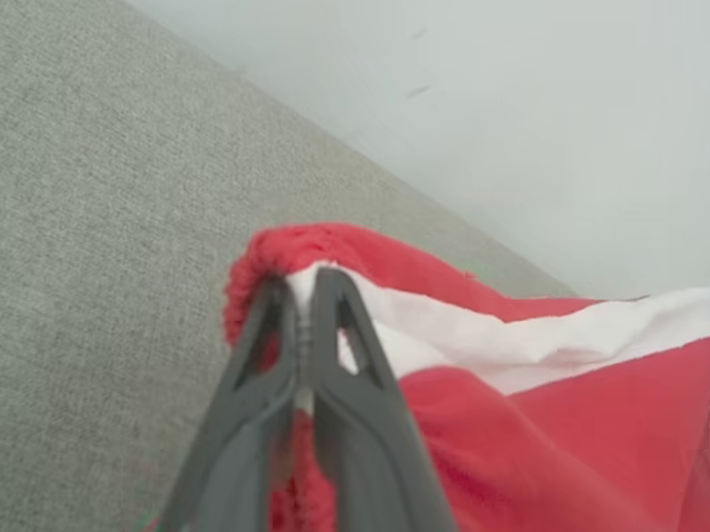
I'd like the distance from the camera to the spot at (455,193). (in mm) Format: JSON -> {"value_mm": 586}
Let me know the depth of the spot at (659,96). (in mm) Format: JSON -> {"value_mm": 540}
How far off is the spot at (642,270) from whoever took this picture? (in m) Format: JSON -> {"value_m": 0.669}
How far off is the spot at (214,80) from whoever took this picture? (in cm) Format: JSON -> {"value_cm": 32.1}
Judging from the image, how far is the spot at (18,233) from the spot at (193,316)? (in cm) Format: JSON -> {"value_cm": 5.8}
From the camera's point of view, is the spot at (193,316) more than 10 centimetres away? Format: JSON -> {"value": true}
